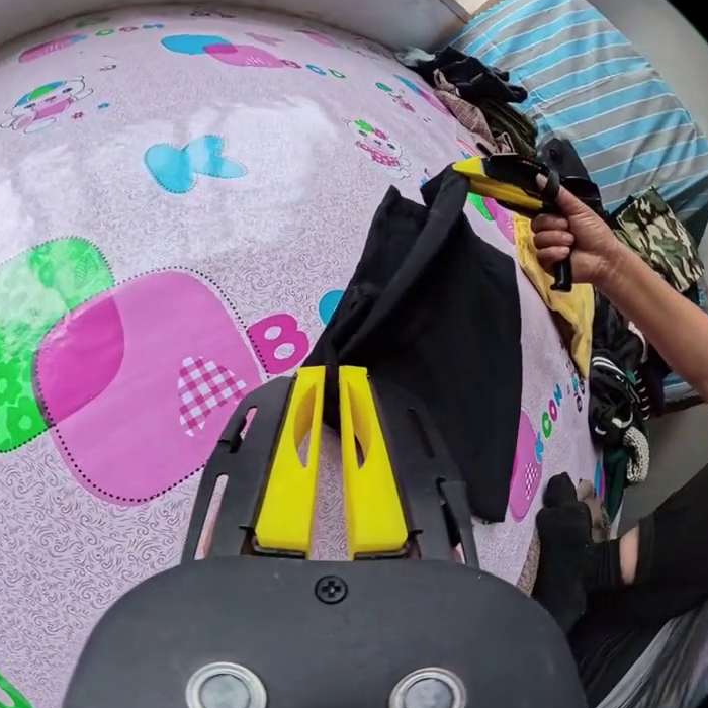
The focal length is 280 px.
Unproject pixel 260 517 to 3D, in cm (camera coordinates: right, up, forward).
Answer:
(-2.3, -4.1, 6.2)

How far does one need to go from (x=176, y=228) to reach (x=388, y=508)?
20.1cm

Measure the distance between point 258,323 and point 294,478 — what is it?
0.12 m

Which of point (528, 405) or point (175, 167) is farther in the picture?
point (528, 405)

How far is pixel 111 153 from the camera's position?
141mm

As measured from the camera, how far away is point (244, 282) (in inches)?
6.84

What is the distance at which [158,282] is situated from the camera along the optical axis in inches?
5.60

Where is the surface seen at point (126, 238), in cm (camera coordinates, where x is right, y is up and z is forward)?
(-14.2, 7.8, 13.7)

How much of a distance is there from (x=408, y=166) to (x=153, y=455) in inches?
17.28

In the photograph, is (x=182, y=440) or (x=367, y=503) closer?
(x=367, y=503)

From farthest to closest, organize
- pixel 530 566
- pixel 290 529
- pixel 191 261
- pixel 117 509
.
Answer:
pixel 530 566 > pixel 191 261 > pixel 117 509 > pixel 290 529

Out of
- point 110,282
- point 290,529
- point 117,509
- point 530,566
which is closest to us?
point 290,529

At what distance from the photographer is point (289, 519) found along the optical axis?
2.46 inches

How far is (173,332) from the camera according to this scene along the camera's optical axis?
14.0 cm

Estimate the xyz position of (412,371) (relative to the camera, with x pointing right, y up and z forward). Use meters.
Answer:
(0.048, -0.014, 0.234)

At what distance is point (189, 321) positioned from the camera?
0.483ft

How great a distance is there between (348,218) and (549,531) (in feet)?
1.35

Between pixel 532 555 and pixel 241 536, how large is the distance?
0.39 metres

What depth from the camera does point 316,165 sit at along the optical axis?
25.2cm

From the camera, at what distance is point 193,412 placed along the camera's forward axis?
13.4cm

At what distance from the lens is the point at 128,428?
112 mm

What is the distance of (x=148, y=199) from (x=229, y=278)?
3.56 inches

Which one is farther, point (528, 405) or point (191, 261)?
point (528, 405)
